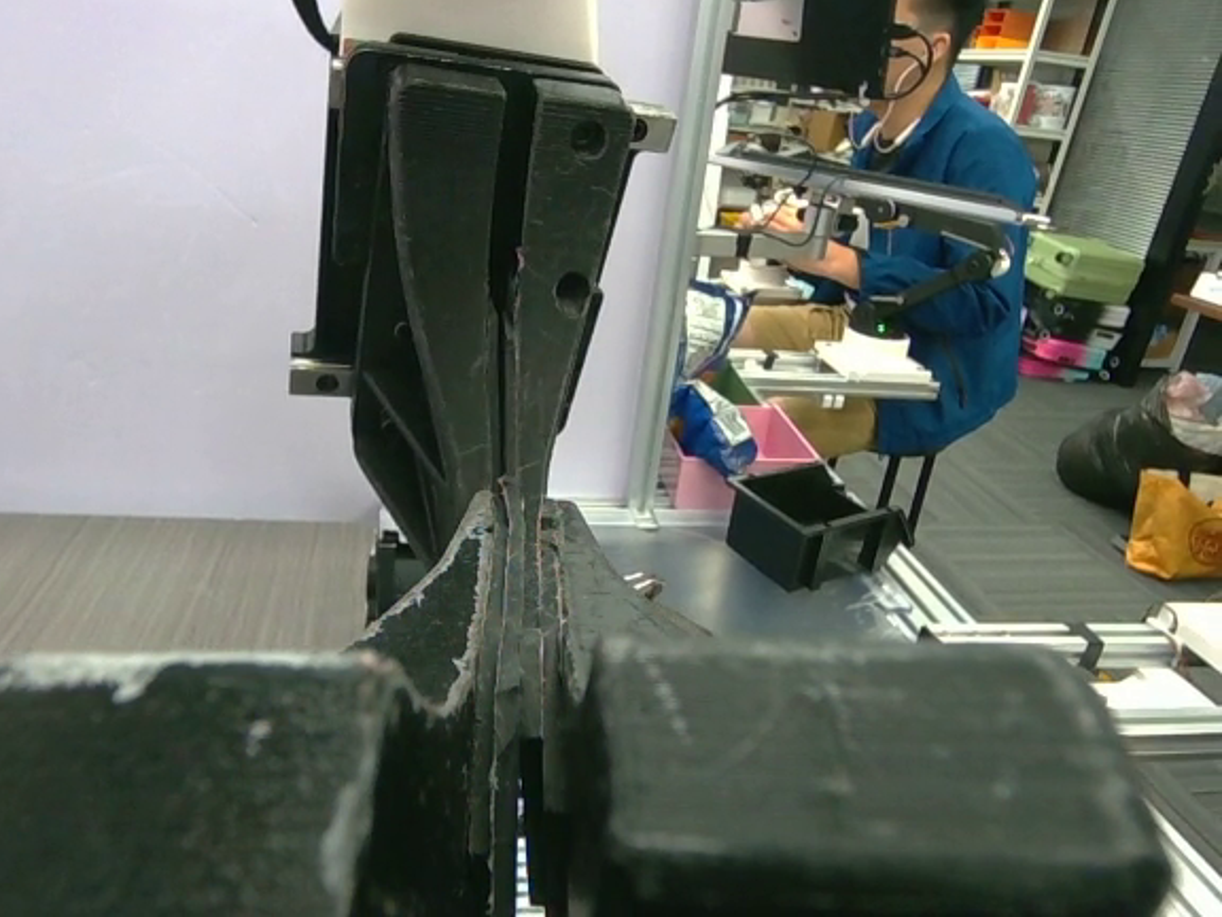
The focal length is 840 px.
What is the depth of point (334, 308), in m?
0.22
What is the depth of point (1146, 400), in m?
2.85
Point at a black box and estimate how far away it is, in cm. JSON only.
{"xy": [794, 525], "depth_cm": 81.1}
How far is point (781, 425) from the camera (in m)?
1.05
